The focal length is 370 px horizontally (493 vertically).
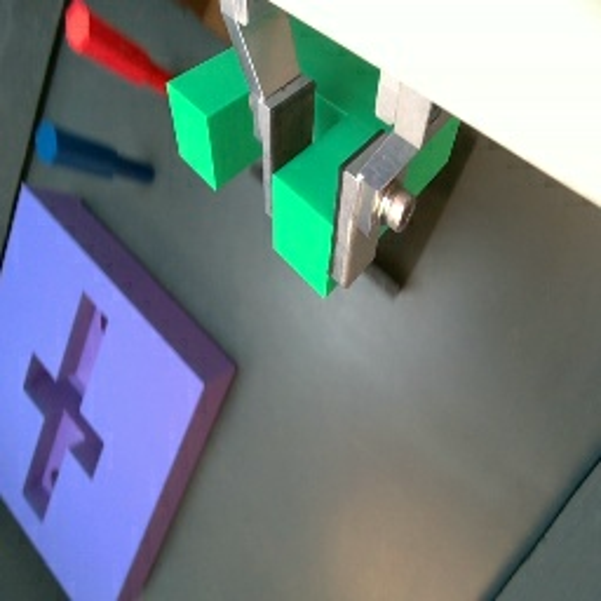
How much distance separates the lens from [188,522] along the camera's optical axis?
361 mm

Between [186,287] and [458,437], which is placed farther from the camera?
[186,287]

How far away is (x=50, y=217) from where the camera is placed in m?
0.326

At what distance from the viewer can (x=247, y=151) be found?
18.9cm

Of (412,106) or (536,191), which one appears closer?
(412,106)

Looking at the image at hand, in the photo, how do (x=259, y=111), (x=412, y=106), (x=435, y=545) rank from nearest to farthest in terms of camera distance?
(x=412, y=106)
(x=259, y=111)
(x=435, y=545)

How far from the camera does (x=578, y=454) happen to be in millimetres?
241

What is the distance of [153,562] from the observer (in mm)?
381

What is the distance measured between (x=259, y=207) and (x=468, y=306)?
6.82 inches

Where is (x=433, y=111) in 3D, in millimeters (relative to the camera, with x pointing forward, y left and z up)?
(99, -38, 39)

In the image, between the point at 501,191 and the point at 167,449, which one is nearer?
the point at 501,191

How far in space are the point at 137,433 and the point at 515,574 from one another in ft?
0.981

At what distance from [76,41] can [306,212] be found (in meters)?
0.210

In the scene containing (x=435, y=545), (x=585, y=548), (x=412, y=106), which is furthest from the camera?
(x=435, y=545)

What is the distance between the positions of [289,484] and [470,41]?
0.299 meters

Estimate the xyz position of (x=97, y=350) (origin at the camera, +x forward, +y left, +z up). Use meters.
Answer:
(0.343, 0.184, -0.034)

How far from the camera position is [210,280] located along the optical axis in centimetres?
33.4

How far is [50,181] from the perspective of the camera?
398mm

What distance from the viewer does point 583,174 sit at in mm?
63

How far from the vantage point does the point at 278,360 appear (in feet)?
1.033

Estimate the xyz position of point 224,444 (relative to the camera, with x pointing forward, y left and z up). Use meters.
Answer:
(0.340, 0.064, -0.098)

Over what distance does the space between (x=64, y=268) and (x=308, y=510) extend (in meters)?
0.267

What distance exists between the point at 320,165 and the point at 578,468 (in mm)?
238
